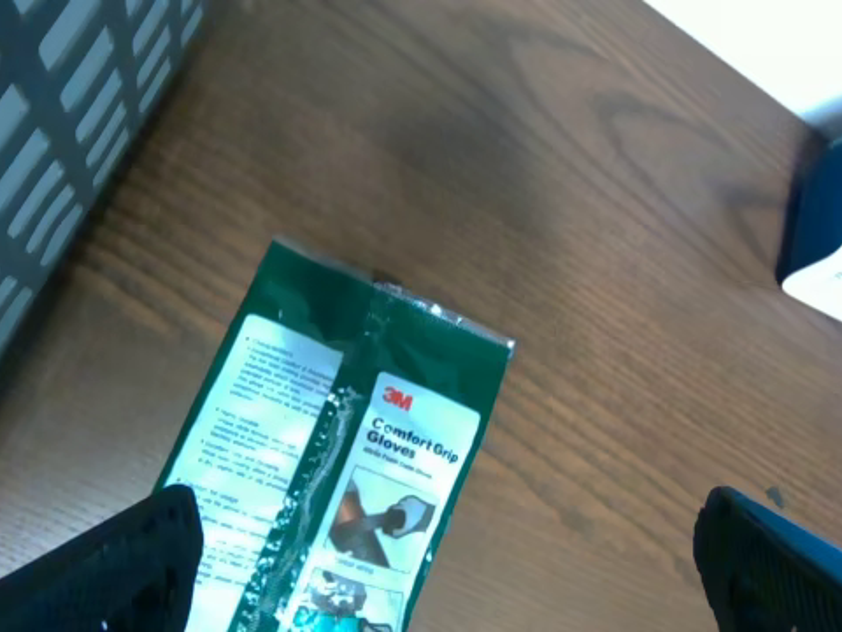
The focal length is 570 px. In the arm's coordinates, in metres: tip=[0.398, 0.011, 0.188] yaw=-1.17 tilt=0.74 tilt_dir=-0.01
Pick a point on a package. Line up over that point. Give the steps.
Package: pixel (337, 423)
Where the gripper would land: (306, 465)
Gap right in the picture: about 0.014 m
Gap up in the picture: about 0.019 m
Picture right, in the arm's axes = (cos(yaw), sin(yaw)) = (cos(-1.17), sin(-1.17)) = (0.390, -0.921)
Picture up, in the arm's axes = (-sin(yaw), cos(yaw)) = (0.921, 0.390)
Move = gap right * picture right + gap up * picture up = 0.014 * (0.390, -0.921) + 0.019 * (0.921, 0.390) = (0.023, -0.005) m
Goal = tip + move = (0.398, 0.011) + (0.023, -0.005) = (0.421, 0.006) m
Length of the move = sqrt(0.023^2 + (-0.005)^2) = 0.024 m
Lined up before the move (within 0.02 m)? 0.024 >= 0.02, so no
